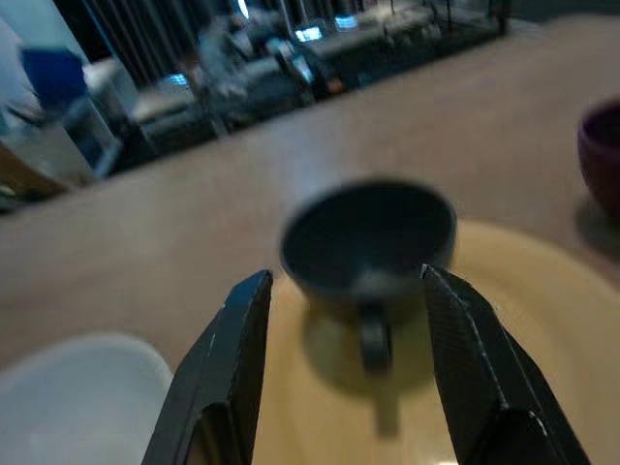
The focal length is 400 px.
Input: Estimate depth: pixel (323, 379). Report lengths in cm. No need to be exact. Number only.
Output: 23
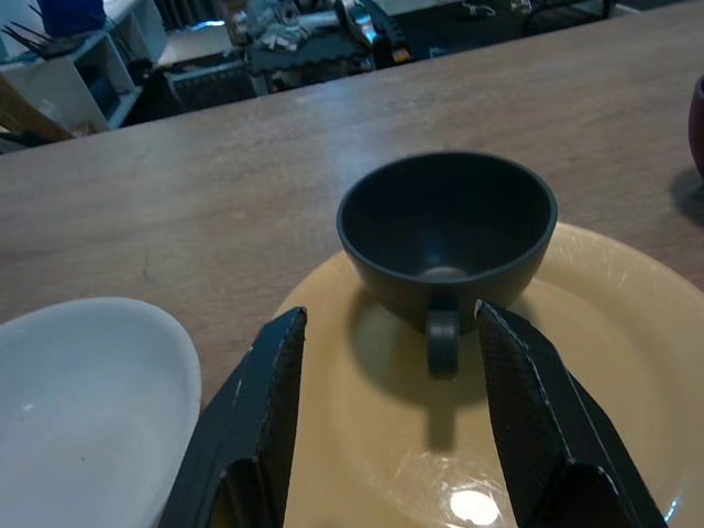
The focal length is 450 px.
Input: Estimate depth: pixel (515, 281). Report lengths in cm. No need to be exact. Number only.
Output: 19
